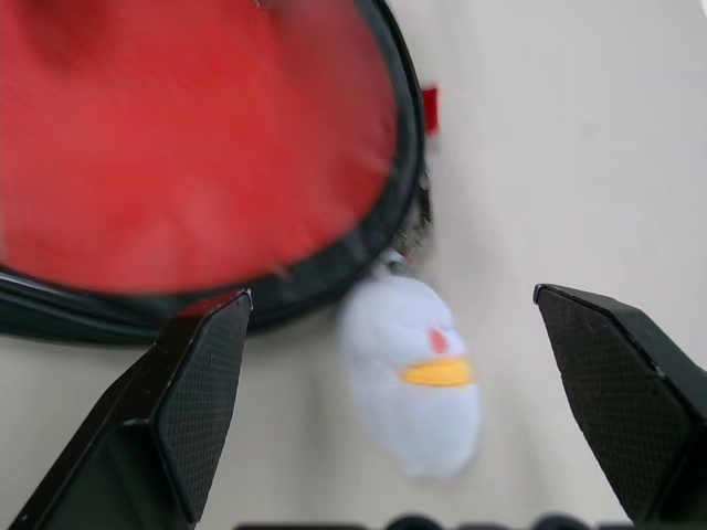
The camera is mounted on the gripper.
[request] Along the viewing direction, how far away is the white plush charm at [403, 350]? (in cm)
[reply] Close to 16.4 centimetres.
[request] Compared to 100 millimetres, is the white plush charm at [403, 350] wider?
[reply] No.
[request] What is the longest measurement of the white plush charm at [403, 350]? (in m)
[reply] That's around 0.082 metres.
